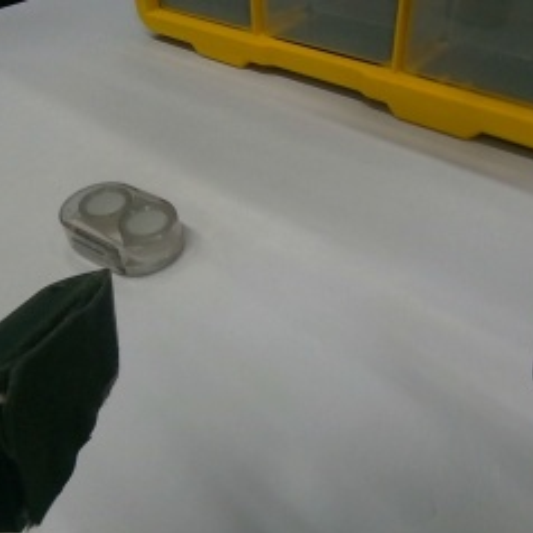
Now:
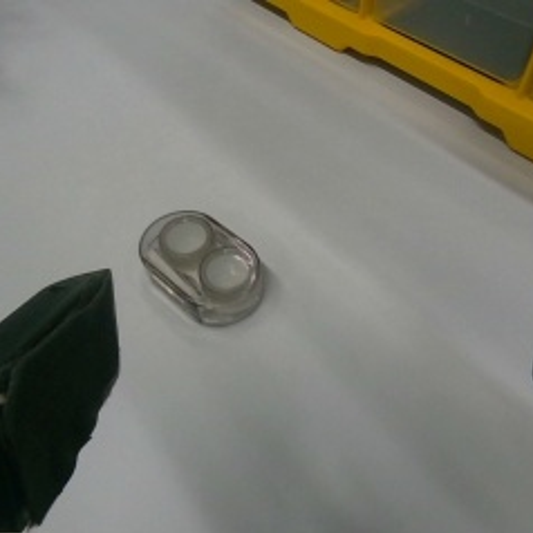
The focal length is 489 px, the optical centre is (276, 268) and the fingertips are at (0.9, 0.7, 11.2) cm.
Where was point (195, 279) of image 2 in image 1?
[116, 235]
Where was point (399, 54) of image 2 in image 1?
[291, 58]
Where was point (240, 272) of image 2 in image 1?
[159, 221]
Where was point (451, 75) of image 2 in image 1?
[336, 65]
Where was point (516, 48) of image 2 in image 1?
[384, 38]
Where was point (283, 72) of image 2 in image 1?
[192, 87]
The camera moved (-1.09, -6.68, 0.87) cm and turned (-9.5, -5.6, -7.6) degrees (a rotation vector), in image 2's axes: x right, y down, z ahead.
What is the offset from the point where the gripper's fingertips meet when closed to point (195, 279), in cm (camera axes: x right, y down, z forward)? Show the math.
Match in image 1: (116, 235)
Lens distortion: small
With the camera's turn undone = (116, 235) rotated by (9.5, 5.6, 7.6) degrees = (175, 136)
Disparity in y = 136 - 279 = -143 px
Pixels from centre = 136 - 268 = -132 px
Depth = (focal length * move down - pixels from centre * move ahead) / disparity = (489 * (-6.68) - (-132) * 0.87) / (-143) = (-3266.52 - (-114.84)) / (-143) = -3151.68 / (-143) = 22.0 cm
Right of the camera = (x - centre x) * depth / focal length = (195 - 276) * 22.0 / 489 = -3.6 cm
Down from the camera = (y - centre y) * depth / focal length = (279 - 268) * 22.0 / 489 = 0.5 cm
Offset = (right, down, depth) - fingertips = (-3.6, 0.5, 22.0) - (0.9, 0.7, 11.2) = (-4.5, -0.2, 10.8) cm
If I closed now, would that point be between the fingertips? no
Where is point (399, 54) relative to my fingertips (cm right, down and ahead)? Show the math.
Match in image 1: (291, 58)
Lens distortion: small
With the camera's turn undone = (291, 58) rotated by (9.5, 5.6, 7.6) degrees = (379, -42)
Disparity in y = -42 - 54 = -96 px
Pixels from centre = -42 - 268 = -310 px
Depth = (focal length * move down - pixels from centre * move ahead) / disparity = (489 * (-6.68) - (-310) * 0.87) / (-96) = (-3266.52 - (-269.7)) / (-96) = -2996.82 / (-96) = 31.2 cm
Right of the camera = (x - centre x) * depth / focal length = (399 - 276) * 31.2 / 489 = 7.8 cm
Down from the camera = (y - centre y) * depth / focal length = (54 - 268) * 31.2 / 489 = -13.7 cm
Offset = (right, down, depth) - fingertips = (7.8, -13.7, 31.2) - (0.9, 0.7, 11.2) = (6.9, -14.4, 20.0) cm
If I closed now, would that point be between the fingertips? no
